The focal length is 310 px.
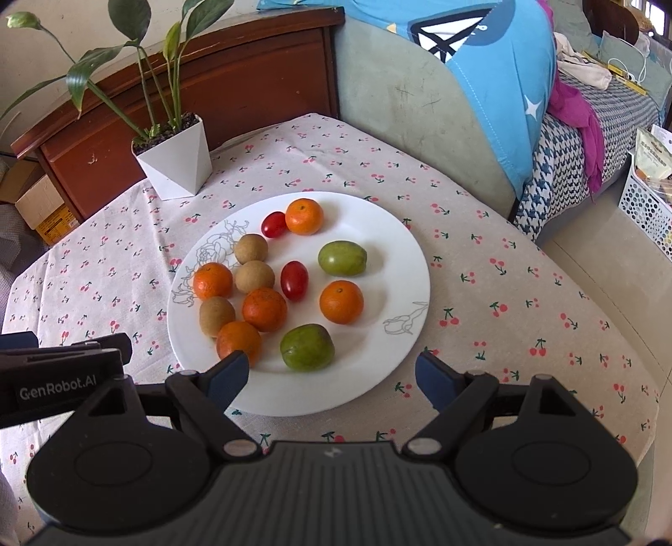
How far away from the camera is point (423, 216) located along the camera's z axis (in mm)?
275

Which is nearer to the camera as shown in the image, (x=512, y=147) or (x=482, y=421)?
(x=482, y=421)

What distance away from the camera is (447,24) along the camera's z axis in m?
0.22

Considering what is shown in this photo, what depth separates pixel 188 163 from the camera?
0.32m

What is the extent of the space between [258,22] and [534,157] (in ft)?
1.27

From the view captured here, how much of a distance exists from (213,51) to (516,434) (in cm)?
44.7

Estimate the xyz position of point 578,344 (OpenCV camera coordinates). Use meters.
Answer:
(0.193, 0.048, 0.186)

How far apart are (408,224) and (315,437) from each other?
19.2cm

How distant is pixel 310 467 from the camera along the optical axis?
5.1 cm

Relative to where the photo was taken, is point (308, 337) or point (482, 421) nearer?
point (482, 421)

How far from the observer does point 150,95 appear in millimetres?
296

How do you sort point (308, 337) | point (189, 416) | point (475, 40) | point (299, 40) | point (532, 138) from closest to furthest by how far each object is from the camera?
point (189, 416) < point (308, 337) < point (475, 40) < point (532, 138) < point (299, 40)

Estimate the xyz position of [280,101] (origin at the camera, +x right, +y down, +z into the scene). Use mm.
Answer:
(-78, -274, 414)

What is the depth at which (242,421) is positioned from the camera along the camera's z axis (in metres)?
0.18

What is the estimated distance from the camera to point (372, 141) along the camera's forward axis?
368 mm

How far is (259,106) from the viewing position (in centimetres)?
40.2

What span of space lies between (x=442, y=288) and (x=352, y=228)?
0.09 meters

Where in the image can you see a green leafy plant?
(88, 69)
